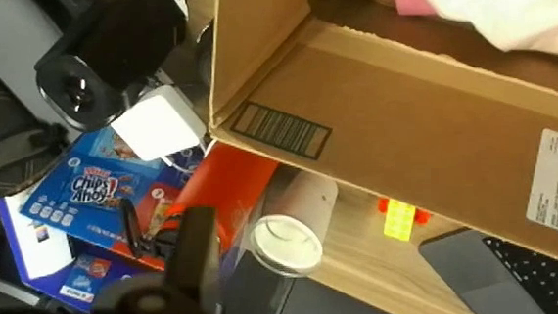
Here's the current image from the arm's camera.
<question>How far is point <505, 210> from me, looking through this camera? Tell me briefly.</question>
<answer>It's roughly 54.6 cm from the lens.</answer>
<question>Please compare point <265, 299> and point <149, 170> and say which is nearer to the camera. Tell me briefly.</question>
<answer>point <149, 170></answer>
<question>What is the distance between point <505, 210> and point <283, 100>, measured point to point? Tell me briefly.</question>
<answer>Just about 20.0 cm.</answer>
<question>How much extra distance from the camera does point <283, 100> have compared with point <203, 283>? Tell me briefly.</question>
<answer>Depth difference is 47.8 cm.</answer>
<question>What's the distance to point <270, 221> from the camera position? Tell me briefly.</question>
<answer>Roughly 88.4 cm.</answer>
